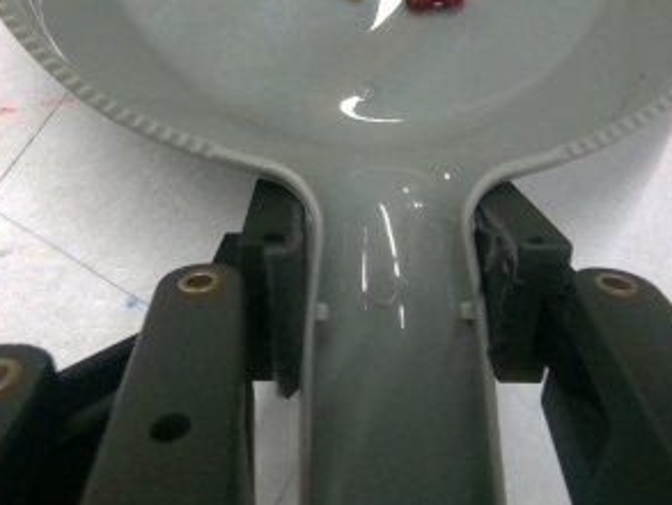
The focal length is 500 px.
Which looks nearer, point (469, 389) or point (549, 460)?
point (469, 389)

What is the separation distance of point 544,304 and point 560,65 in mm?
69

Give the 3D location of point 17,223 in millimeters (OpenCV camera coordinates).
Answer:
(-73, -7, 115)

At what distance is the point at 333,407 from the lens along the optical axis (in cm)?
8.1

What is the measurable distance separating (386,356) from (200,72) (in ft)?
0.253

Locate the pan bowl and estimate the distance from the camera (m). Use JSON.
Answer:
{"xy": [365, 58], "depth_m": 0.117}

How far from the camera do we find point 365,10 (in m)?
0.120

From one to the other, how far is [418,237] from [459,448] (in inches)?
1.44

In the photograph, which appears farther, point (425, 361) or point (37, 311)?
point (37, 311)

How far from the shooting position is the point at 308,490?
0.250 ft

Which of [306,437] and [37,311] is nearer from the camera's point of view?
[306,437]

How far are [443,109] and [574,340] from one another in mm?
63

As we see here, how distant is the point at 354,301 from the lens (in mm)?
88

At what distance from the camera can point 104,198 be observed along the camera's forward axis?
116 millimetres

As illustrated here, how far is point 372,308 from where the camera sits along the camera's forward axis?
0.087 m

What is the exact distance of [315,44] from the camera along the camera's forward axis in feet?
0.385

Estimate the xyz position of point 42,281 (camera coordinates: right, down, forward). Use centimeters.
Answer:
(-6.6, 0.6, 11.2)

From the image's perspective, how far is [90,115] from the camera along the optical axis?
12.1 centimetres
